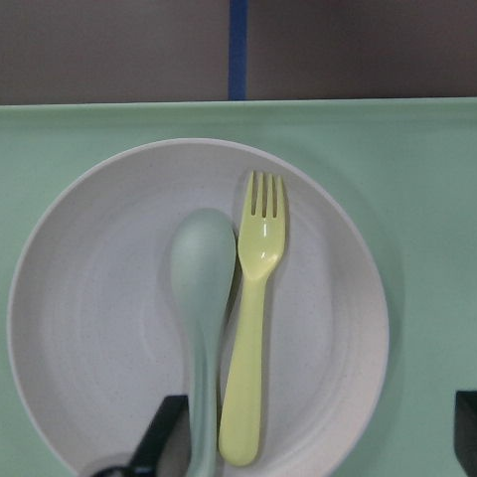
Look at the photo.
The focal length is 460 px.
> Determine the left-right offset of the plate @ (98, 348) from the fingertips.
Left by 12.0cm.
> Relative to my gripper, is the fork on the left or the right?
Left.
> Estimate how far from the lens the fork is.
25.3cm.
